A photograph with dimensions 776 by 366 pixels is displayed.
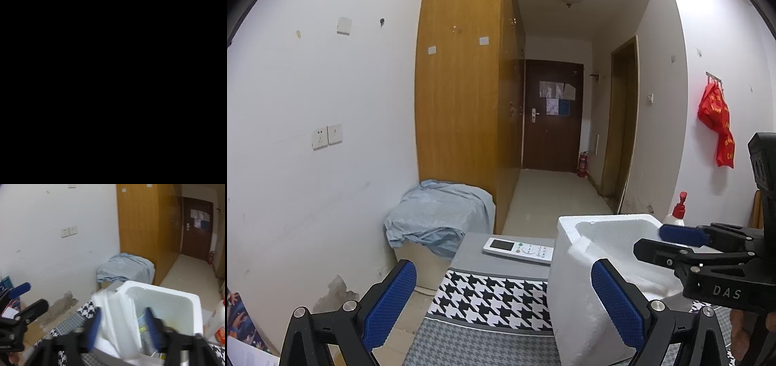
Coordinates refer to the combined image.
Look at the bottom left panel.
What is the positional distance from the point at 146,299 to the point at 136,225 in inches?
48.59

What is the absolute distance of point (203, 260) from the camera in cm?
251.9

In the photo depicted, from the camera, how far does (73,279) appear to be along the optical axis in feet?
3.66

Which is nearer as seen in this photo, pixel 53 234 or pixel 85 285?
pixel 53 234

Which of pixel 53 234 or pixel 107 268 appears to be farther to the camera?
pixel 107 268

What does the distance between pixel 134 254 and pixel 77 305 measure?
102.1 centimetres

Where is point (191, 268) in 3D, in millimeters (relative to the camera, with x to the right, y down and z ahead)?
(1962, -190, 2110)

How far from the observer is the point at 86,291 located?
51.13 inches

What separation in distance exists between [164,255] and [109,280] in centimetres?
95.8

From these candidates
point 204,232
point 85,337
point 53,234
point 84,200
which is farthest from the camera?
point 204,232

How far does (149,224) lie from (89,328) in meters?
1.30

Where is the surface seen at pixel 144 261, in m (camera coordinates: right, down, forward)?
(0.396, -0.177, 1.287)

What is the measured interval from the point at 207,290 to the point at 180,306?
6.516 feet

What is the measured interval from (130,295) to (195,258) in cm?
367.6

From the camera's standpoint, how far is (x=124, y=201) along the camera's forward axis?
3.809 feet

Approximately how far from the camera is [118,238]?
4.899 feet

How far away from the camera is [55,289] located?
970mm

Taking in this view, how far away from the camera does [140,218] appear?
3.765 feet

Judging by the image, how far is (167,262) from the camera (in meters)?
1.72

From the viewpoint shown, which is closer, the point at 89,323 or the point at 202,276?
the point at 89,323

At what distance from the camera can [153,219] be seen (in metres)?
1.04

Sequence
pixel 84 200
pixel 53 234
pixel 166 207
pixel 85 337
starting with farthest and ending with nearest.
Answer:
1. pixel 166 207
2. pixel 84 200
3. pixel 53 234
4. pixel 85 337

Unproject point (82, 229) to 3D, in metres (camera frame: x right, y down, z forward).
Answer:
(-0.324, -0.480, 1.024)
